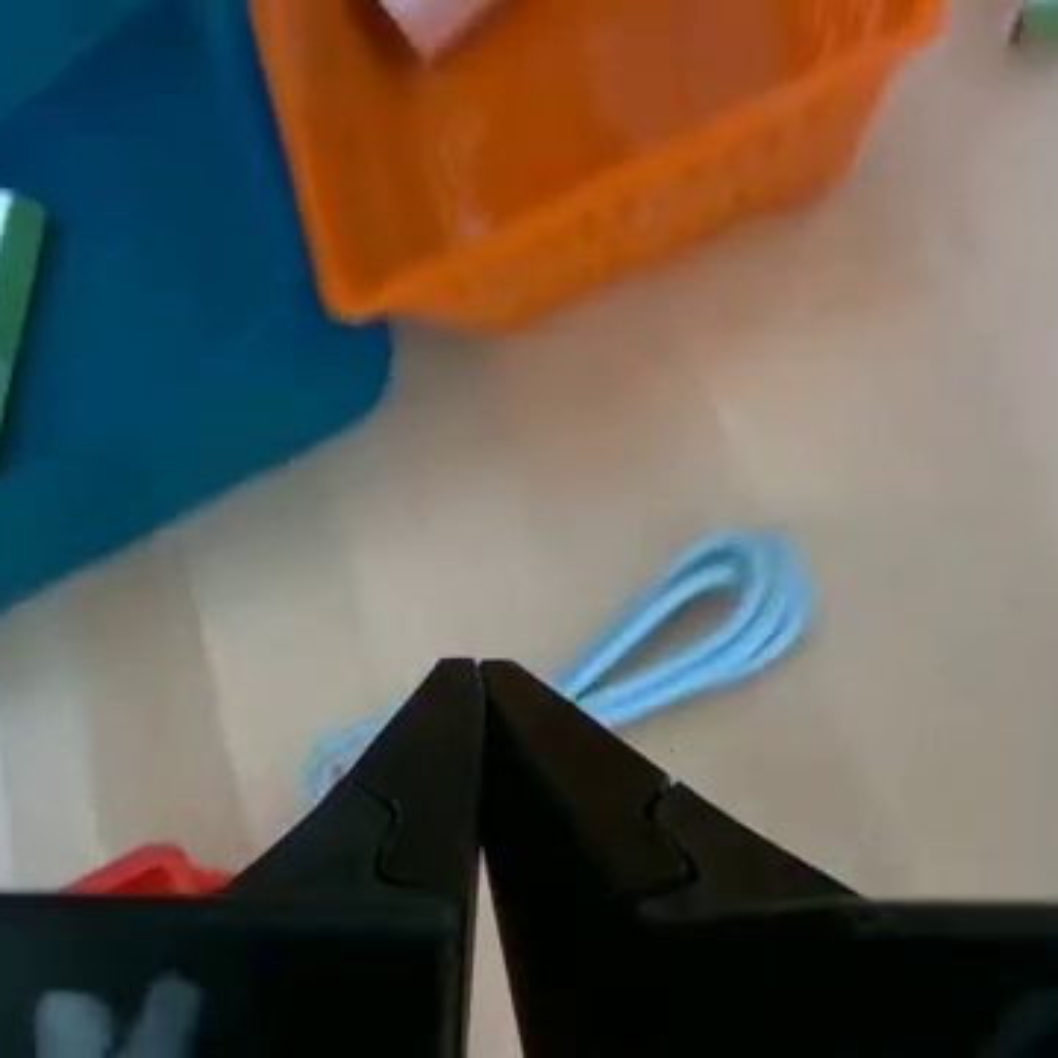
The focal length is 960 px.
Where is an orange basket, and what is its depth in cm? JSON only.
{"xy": [521, 166], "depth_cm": 23.1}
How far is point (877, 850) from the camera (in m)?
0.176
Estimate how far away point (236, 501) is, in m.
0.259
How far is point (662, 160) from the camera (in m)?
0.159
